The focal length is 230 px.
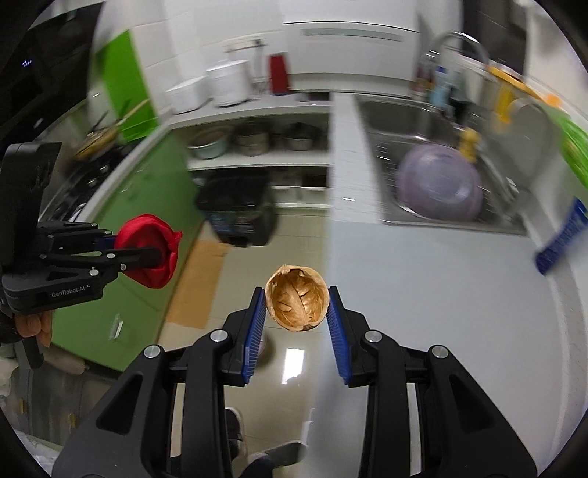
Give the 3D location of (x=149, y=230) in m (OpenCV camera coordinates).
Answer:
(-0.122, -0.006, 0.164)

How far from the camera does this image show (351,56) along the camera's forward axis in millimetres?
676

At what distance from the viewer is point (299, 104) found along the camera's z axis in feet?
3.01

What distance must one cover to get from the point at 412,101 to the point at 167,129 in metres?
1.28

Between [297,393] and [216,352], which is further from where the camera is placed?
[297,393]

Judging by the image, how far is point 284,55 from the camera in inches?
33.43

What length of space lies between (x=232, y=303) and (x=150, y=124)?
1181 mm

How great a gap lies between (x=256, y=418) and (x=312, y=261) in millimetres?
916

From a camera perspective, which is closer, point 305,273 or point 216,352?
point 216,352

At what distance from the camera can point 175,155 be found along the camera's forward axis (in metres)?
1.15

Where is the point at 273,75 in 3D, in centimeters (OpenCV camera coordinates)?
(-10.6, -85.0, 95.9)

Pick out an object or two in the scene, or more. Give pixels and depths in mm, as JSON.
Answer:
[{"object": "counter", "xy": [423, 294], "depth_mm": 283}]

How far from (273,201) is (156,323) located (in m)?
1.05

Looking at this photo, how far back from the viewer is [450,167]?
369 millimetres

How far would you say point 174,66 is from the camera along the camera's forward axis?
0.98 metres

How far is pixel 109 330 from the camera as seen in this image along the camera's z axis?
2.272 feet

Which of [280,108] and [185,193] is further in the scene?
[185,193]

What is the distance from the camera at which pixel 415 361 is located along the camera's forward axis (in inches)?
2.46
